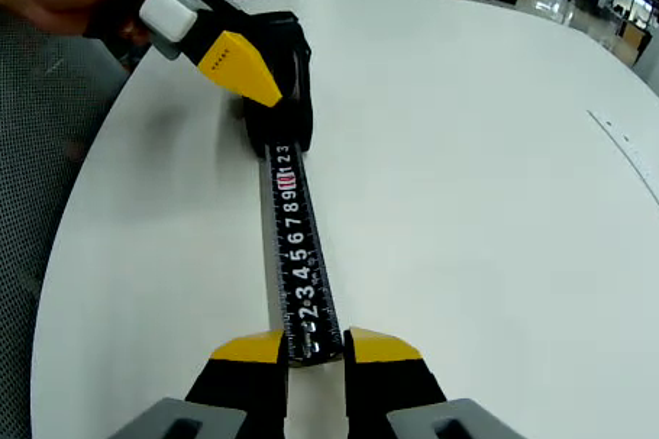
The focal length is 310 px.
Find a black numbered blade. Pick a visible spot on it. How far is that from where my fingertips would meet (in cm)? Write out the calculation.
Where the fingertips would meet: pixel (316, 326), depth ~ 12.5 cm
Black numbered blade: pixel (306, 302), depth ~ 12.8 cm
Forward = object depth - fingertip depth = 12.8 - 12.5 = 0.3 cm
Right of the fingertips ~ -0.5 cm
Down from the fingertips ~ -1.1 cm
Distance = sqrt(forward**2 + right**2 + down**2) = sqrt(0.3**2 + (-0.5)**2 + (-1.1)**2) = 1.2 cm
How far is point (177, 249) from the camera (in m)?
0.168
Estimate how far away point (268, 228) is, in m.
0.178
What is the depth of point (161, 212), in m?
0.186
